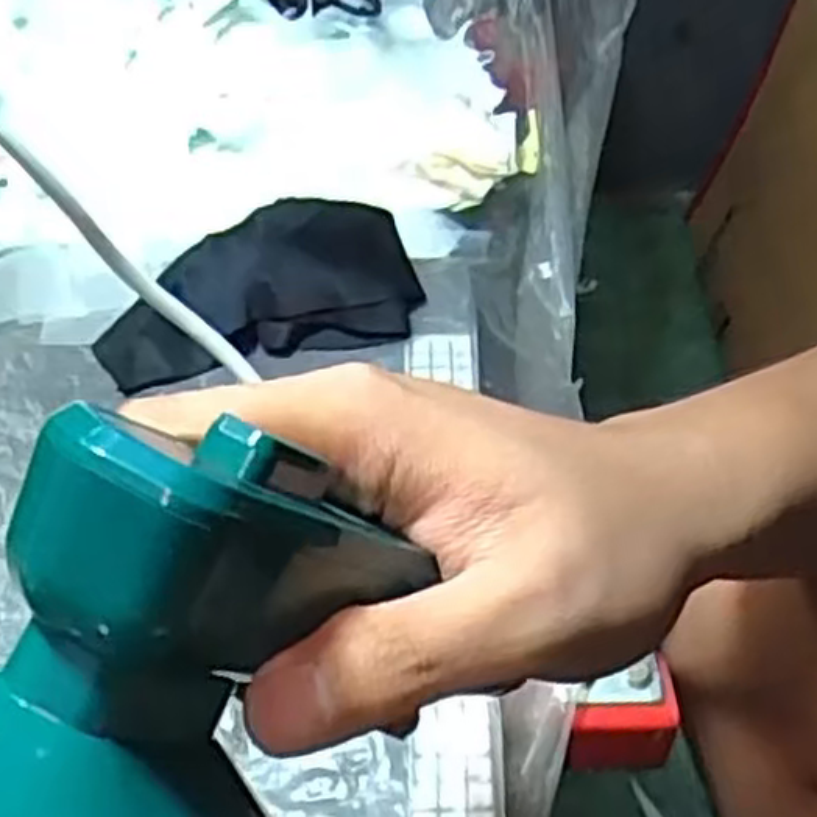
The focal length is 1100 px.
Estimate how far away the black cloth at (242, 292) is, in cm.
55.1
